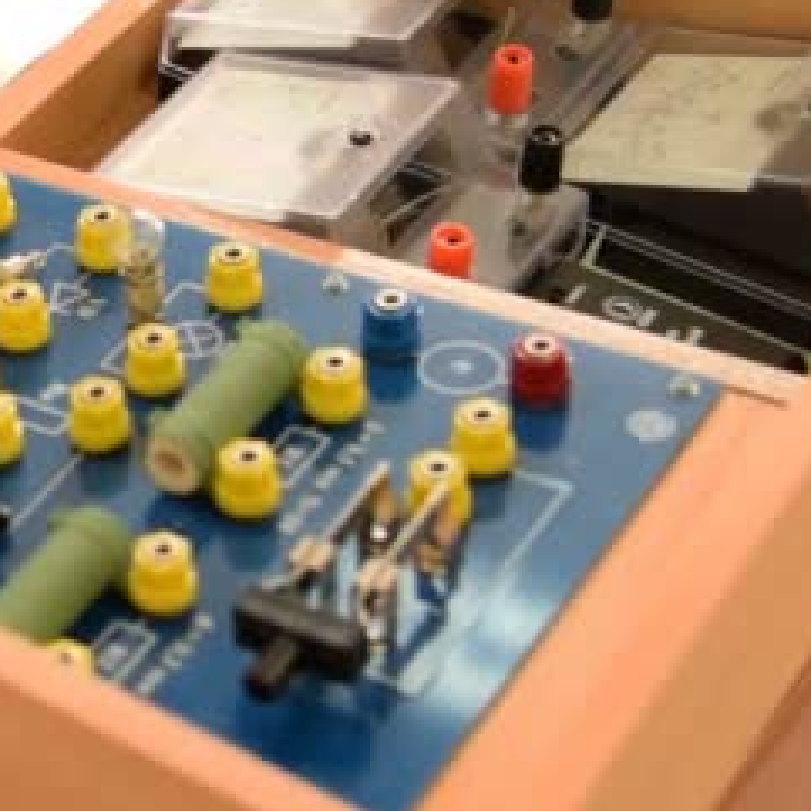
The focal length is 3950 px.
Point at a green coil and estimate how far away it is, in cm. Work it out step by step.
Position in the image: (223, 405)
Opposite edges: (153, 479), (294, 331)
Span in pixels = √((294 - 153)² + (479 - 331)²) = 204 px
Real span ≈ 4.8 cm
Depth = focal length × real span / span in pixels = 3950 × 4.8 / 204 = 92.9 cm
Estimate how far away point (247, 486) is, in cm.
91.2
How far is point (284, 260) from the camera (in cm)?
99.0
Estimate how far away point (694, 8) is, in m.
1.09
